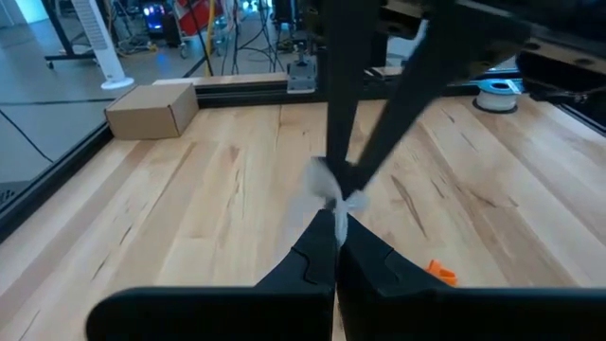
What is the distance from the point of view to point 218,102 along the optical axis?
1.840 feet

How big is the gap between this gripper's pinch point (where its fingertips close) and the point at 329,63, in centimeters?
5.8

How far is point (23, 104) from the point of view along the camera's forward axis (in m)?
2.68

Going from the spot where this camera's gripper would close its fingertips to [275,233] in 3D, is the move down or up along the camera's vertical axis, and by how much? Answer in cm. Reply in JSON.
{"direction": "down", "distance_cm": 4.0}

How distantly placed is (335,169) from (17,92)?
4039mm

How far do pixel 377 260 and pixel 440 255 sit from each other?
234 mm

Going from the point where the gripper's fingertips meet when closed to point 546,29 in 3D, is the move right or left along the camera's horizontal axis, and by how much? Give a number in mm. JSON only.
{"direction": "right", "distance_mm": 77}

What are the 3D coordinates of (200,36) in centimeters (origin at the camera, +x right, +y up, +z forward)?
(-110.0, 143.5, 319.0)

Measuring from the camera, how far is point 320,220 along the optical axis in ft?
0.31

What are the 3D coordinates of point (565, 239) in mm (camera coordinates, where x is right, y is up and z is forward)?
(239, -60, 279)

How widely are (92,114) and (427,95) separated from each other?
9.627ft

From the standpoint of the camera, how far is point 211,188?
0.37 m

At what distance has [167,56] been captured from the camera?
358.3 cm

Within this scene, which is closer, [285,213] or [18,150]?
[285,213]

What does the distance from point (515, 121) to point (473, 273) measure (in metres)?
0.32

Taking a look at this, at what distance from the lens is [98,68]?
11.292 ft

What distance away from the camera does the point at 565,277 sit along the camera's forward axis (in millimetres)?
248

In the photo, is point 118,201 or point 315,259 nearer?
point 315,259

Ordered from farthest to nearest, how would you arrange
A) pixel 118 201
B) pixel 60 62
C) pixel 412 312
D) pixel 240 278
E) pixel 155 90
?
pixel 60 62
pixel 155 90
pixel 118 201
pixel 240 278
pixel 412 312

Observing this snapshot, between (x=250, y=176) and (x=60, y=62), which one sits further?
(x=60, y=62)

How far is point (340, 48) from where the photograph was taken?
10.6cm

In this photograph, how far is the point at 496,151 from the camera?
40.1 centimetres

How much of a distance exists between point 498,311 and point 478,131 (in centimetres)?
47.6

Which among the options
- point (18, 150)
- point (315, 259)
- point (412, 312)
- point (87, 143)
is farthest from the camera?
point (18, 150)

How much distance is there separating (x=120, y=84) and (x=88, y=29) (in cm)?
49.6

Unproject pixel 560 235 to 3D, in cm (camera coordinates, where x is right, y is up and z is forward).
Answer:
(23.7, -5.7, 28.3)

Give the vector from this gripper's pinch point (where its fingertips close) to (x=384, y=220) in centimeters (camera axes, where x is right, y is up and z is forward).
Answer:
(7.0, -2.8, 20.1)
